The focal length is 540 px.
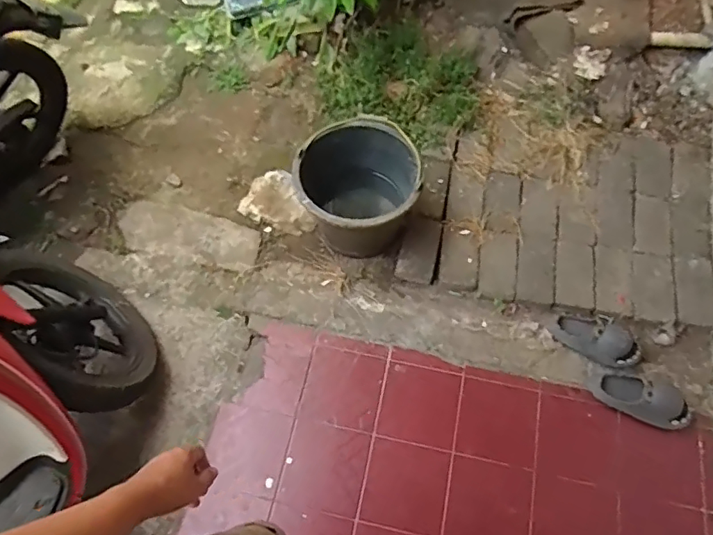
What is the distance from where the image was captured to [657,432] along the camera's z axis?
1.37m

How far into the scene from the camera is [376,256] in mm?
1612

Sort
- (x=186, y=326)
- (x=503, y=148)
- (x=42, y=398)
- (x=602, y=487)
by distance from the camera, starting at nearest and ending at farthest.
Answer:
1. (x=42, y=398)
2. (x=602, y=487)
3. (x=186, y=326)
4. (x=503, y=148)

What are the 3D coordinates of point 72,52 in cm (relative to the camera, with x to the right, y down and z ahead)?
(-107.3, -81.3, 203.9)

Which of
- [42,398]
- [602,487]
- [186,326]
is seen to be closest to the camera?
[42,398]

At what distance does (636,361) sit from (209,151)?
57.54 inches

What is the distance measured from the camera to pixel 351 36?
2084 mm

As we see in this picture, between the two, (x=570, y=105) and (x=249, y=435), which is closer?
(x=249, y=435)

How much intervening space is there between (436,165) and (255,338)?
79.9cm

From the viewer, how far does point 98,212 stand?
1726mm

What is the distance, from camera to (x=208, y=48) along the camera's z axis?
203.9cm

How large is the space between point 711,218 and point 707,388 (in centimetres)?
57.7

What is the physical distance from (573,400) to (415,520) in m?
0.51

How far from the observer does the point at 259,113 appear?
1.92 metres

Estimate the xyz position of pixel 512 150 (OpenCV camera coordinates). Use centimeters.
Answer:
(51.8, -38.9, 178.6)

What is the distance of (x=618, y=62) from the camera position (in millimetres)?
1908

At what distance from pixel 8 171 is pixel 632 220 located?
1.96m

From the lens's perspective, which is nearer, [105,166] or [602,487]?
[602,487]

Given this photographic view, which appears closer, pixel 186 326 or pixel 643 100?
pixel 186 326

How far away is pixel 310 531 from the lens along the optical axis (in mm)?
1276

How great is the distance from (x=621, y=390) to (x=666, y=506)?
0.28 m

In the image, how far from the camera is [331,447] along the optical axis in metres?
1.37

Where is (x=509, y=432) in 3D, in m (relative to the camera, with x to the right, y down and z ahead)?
(0.386, 0.418, 1.361)
